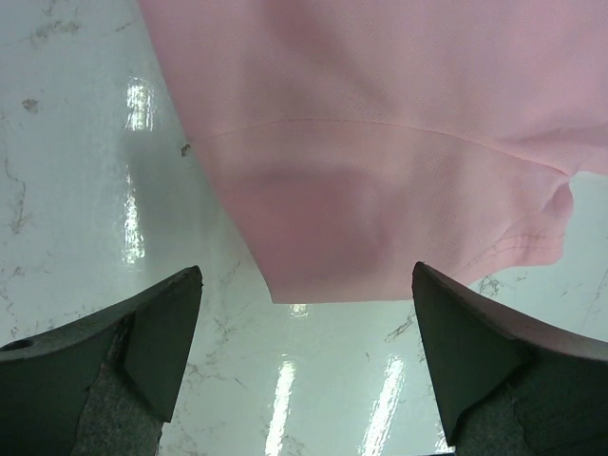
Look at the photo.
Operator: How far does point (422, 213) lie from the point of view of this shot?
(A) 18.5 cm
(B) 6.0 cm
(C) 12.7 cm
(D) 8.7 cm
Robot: A
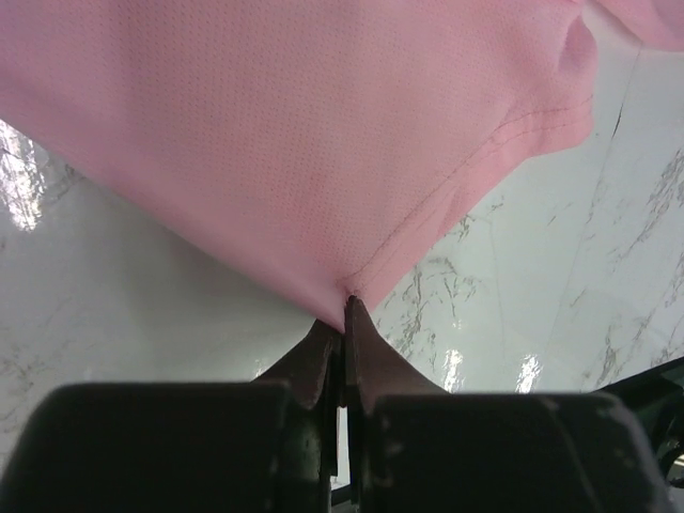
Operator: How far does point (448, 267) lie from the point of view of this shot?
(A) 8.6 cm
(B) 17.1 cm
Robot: B
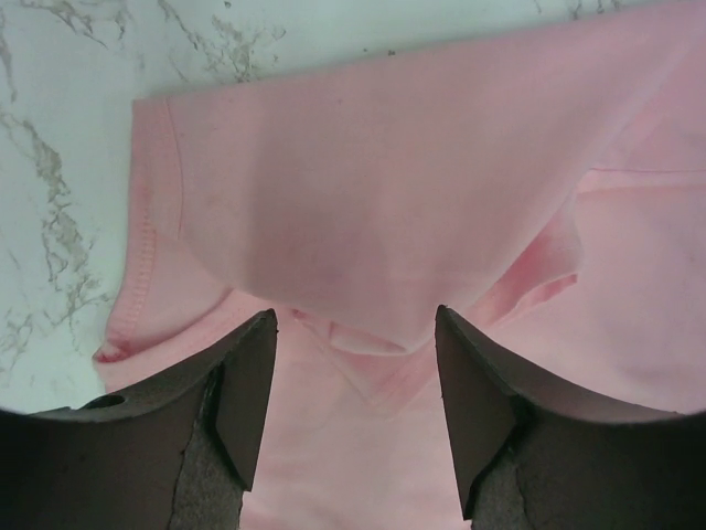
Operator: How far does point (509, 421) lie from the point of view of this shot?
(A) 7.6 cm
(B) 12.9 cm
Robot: A
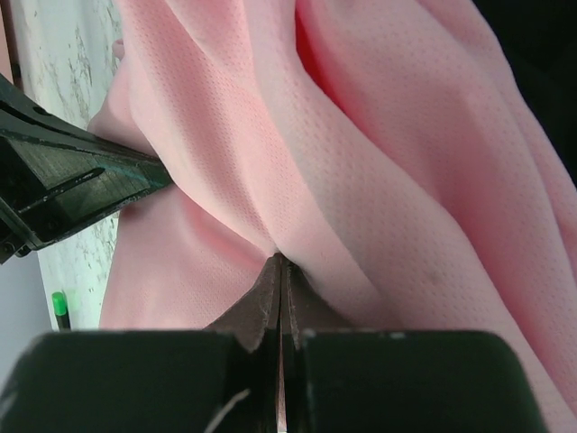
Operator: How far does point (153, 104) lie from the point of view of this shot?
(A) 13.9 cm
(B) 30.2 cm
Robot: A
